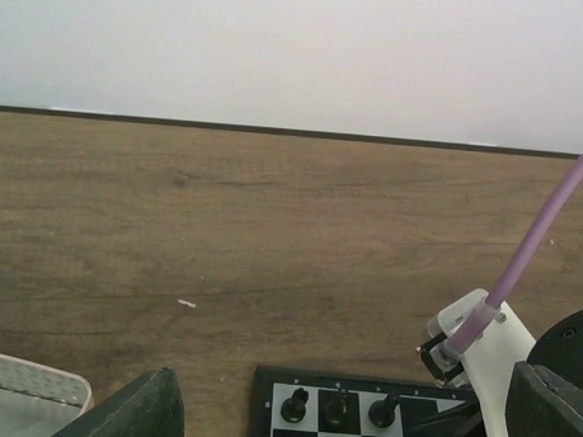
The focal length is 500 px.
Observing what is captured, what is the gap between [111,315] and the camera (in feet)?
1.300

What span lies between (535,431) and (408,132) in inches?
25.08

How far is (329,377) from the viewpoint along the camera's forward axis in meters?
0.375

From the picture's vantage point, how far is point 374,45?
57.7cm

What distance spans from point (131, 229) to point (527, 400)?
16.55 inches

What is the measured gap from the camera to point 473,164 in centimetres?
64.9

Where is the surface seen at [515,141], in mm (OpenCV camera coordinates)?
(343, -118, 731)

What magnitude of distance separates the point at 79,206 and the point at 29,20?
0.195m

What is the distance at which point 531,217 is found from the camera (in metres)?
0.596

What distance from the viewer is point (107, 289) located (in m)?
0.412

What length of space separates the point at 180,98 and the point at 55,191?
0.186 metres

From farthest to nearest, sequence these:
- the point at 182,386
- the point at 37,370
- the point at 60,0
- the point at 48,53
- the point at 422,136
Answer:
the point at 422,136 → the point at 48,53 → the point at 60,0 → the point at 182,386 → the point at 37,370

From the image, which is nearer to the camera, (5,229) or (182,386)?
(182,386)

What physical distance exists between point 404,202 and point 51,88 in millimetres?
406

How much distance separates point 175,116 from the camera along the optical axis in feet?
1.994

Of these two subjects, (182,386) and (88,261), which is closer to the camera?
(182,386)

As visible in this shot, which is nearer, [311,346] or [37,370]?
[37,370]

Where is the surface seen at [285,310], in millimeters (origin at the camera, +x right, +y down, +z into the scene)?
(-5, 79, 430)

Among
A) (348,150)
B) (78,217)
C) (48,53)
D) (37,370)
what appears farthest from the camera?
(348,150)

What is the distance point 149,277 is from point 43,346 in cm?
9.1

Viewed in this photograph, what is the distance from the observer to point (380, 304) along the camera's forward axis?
455 mm

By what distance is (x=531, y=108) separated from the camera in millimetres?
689

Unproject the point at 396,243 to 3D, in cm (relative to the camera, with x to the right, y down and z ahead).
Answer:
(11.1, 2.6, 51.6)
